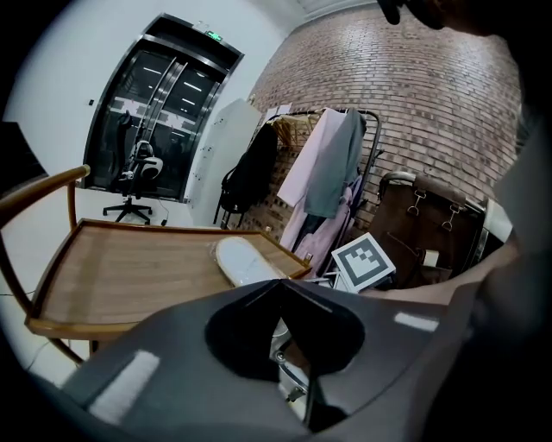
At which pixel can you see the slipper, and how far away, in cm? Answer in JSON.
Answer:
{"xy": [243, 260], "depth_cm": 31.1}

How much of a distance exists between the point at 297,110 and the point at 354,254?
1.617 metres

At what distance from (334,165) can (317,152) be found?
4.07 inches

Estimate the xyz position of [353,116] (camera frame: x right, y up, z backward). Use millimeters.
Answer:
(329, 441, -428)

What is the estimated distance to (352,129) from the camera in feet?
1.441

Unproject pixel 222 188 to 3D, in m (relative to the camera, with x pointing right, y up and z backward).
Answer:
(-0.524, 0.298, -1.198)

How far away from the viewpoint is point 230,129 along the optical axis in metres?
1.424

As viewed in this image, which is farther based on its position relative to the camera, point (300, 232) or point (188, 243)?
point (300, 232)

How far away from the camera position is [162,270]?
0.664ft

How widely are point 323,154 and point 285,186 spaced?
210 mm

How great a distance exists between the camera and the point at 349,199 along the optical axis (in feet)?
1.752

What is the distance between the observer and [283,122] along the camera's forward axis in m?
0.777

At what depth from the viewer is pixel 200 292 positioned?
0.679 ft

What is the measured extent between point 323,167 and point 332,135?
0.188 m

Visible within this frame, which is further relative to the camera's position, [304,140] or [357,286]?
[304,140]

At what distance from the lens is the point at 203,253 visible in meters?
0.311

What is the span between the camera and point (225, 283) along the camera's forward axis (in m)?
0.254
